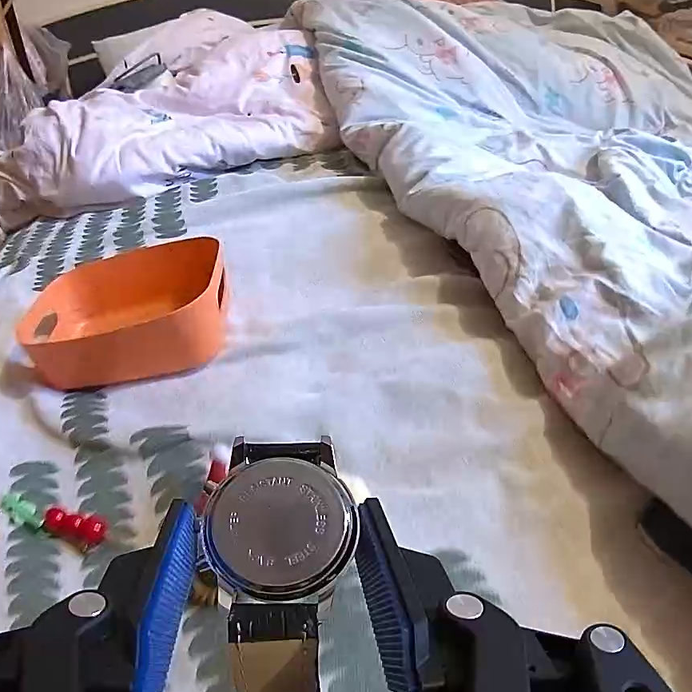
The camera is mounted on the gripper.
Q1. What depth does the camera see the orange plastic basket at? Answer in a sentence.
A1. Looking through the camera, the orange plastic basket is about 523 millimeters away.

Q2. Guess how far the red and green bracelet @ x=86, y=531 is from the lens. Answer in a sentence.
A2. From the viewpoint of this photo, the red and green bracelet @ x=86, y=531 is 318 millimeters away.

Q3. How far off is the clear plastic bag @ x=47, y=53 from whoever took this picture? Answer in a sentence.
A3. Relative to the camera, the clear plastic bag @ x=47, y=53 sits at a depth of 1030 millimeters.

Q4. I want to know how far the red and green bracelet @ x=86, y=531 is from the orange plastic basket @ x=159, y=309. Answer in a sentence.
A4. In the real scene, the red and green bracelet @ x=86, y=531 and the orange plastic basket @ x=159, y=309 are separated by 277 millimeters, point to point.

